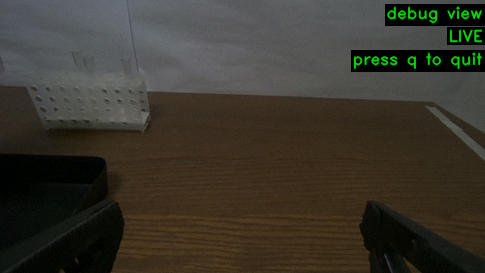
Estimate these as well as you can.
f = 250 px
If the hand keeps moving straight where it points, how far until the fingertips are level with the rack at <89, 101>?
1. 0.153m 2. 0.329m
2. 0.329m
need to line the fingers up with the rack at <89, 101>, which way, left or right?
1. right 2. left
2. left
